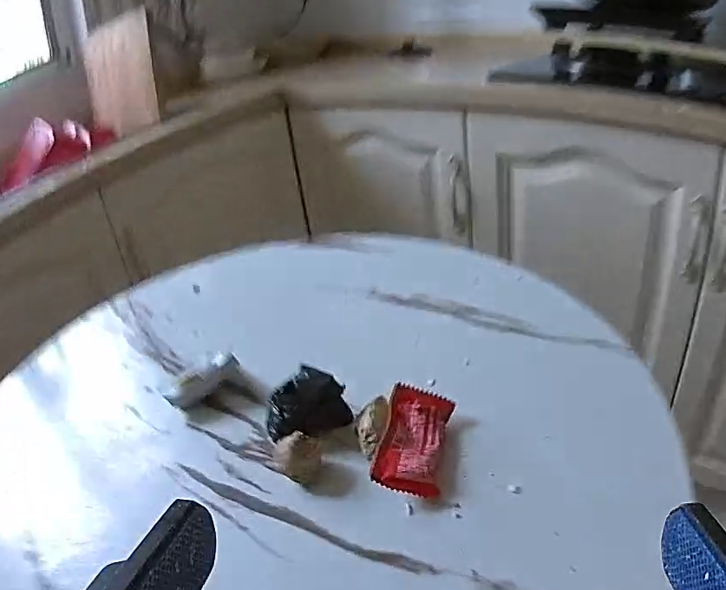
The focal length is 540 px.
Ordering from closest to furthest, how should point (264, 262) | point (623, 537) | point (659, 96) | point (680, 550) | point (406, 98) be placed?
point (680, 550) < point (623, 537) < point (264, 262) < point (659, 96) < point (406, 98)

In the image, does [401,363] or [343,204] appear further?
[343,204]

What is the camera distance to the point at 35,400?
413 mm

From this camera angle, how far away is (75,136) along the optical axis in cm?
91.7

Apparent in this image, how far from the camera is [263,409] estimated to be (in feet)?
1.167

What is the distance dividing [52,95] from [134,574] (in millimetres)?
1409

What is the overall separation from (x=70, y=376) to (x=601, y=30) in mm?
853

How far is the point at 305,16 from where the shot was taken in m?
1.525

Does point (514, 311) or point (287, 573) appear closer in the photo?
point (287, 573)

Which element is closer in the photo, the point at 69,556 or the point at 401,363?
the point at 69,556

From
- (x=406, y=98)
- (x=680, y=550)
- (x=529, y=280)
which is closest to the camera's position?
(x=680, y=550)

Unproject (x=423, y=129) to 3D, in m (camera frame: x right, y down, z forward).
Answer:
(0.097, -0.283, 0.879)

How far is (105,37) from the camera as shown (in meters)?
0.989

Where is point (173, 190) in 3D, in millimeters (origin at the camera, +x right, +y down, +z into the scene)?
(-344, -193, 917)

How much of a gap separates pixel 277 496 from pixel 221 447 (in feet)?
0.205

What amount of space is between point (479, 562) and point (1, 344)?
80.5cm

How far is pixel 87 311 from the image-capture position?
83.2cm

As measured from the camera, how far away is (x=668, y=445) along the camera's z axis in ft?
0.870

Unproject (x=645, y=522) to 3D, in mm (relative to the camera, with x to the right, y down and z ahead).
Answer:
(143, 115, 227)

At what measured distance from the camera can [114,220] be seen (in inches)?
33.06

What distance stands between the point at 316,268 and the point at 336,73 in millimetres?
730

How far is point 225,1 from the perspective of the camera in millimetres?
1405

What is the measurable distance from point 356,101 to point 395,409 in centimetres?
75.1
